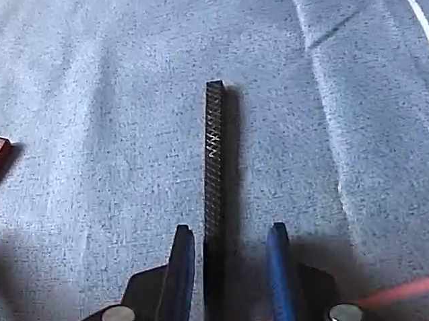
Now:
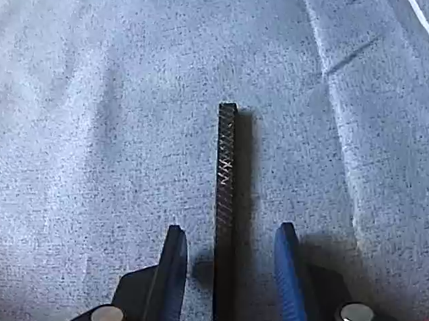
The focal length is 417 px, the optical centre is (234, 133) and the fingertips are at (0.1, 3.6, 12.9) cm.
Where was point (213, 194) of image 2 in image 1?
[202, 167]
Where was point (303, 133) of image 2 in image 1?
[288, 105]
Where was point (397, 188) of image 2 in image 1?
[381, 153]
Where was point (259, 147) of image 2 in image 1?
[246, 120]
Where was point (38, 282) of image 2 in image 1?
[42, 260]
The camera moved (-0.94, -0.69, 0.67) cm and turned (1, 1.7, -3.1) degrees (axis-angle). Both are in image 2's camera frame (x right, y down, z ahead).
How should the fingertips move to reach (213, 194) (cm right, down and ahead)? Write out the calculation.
Same point in image 1: (202, 167)
Lens distortion: small
Without the rotation = (202, 167) rotated by (-1, -1.7, 3.1) degrees = (187, 172)
Parallax in x = 187 - 213 = -26 px
Pixels from centre = 187 - 234 = -47 px
Depth = (focal length × move right - pixels from centre × move ahead) / parallax = (417 × (-0.94) - (-47) × 0.67) / (-26) = (-391.98 - (-31.49)) / (-26) = -360.49 / (-26) = 13.9 cm
Right of the camera = (x - centre x) × depth / focal length = (213 - 234) × 13.9 / 417 = -0.7 cm
Down from the camera = (y - centre y) × depth / focal length = (194 - 133) × 13.9 / 417 = 2.0 cm
Offset = (right, down, depth) - fingertips = (-0.7, 2.0, 13.9) - (0.1, 3.6, 12.9) = (-0.8, -1.6, 1.0) cm
If I closed now, would that point be between the fingertips? maybe
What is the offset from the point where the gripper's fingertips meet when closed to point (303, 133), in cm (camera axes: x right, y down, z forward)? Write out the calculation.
Same point in image 1: (288, 105)
Lens distortion: small
Without the rotation = (288, 105) rotated by (-1, -1.7, 3.1) degrees = (277, 115)
Parallax in x = 277 - 303 = -26 px
Pixels from centre = 277 - 234 = 43 px
Depth = (focal length × move right - pixels from centre × move ahead) / parallax = (417 × (-0.94) - 43 × 0.67) / (-26) = (-391.98 - 28.81) / (-26) = -420.79 / (-26) = 16.2 cm
Right of the camera = (x - centre x) × depth / focal length = (303 - 234) × 16.2 / 417 = 2.7 cm
Down from the camera = (y - centre y) × depth / focal length = (133 - 133) × 16.2 / 417 = 0.0 cm
Offset = (right, down, depth) - fingertips = (2.7, 0.0, 16.2) - (0.1, 3.6, 12.9) = (2.6, -3.6, 3.3) cm
If I closed now, would that point be between the fingertips? no
